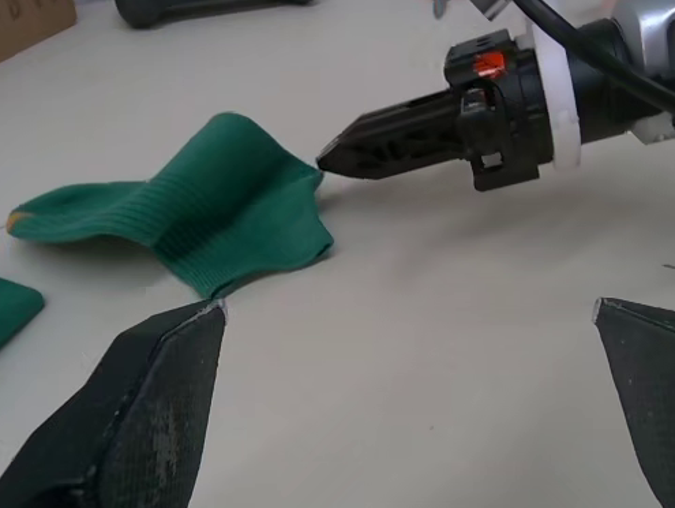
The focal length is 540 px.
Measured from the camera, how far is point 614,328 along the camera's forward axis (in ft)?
0.306

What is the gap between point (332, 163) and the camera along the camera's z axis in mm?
263

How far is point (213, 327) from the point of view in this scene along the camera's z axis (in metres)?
0.094

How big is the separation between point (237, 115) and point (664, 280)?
0.700 ft

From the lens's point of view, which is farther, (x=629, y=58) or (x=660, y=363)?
(x=629, y=58)

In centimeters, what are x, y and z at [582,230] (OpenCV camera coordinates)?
(12.5, -1.2, 26.7)

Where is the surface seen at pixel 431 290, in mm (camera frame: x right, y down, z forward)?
(43, 16, 243)

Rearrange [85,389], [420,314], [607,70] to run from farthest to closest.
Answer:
1. [420,314]
2. [607,70]
3. [85,389]

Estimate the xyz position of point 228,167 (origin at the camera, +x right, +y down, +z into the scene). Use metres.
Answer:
(-0.052, -0.041, 0.260)

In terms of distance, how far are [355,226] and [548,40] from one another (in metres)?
0.128

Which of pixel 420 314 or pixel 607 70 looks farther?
pixel 420 314

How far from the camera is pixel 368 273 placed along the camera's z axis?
0.254 metres

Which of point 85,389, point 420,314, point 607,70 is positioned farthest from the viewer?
point 420,314

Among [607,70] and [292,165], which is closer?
[607,70]

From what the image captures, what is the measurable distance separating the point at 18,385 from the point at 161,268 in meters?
0.077

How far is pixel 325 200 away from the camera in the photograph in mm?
301

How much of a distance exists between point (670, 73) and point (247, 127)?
18.0cm

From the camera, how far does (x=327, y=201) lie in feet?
0.983

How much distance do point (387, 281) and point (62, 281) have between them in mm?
150

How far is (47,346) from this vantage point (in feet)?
0.727

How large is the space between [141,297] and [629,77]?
0.210m

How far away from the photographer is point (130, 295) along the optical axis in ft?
0.798

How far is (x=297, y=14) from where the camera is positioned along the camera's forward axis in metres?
0.594
